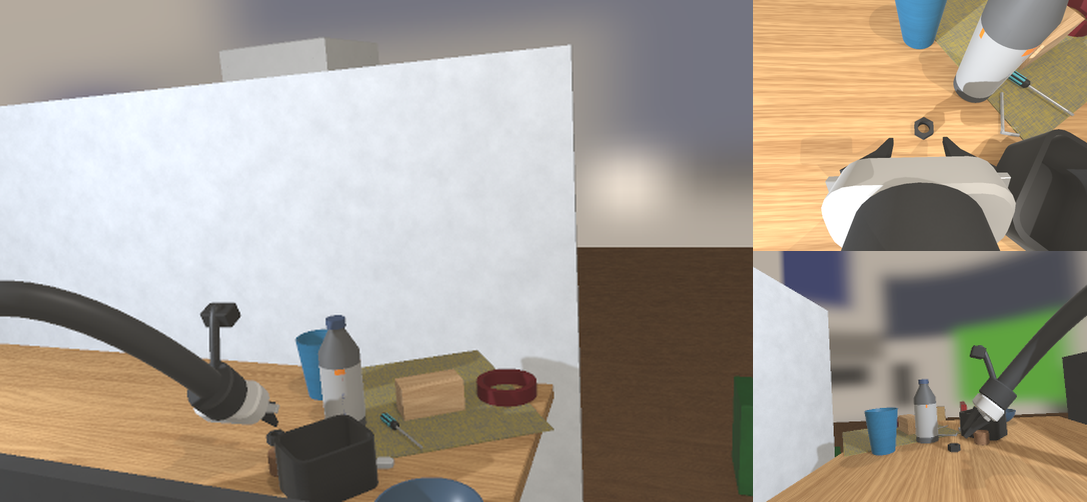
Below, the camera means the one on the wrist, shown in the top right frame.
- need to line the fingers up with the screwdriver, which way, left or right?
= right
- how far is the cup off the gripper centerline, left or right (millimetres)? Number only. Positive means right.
= +4
- Which one's closer to my fingers, the hex key or the nut?
= nut
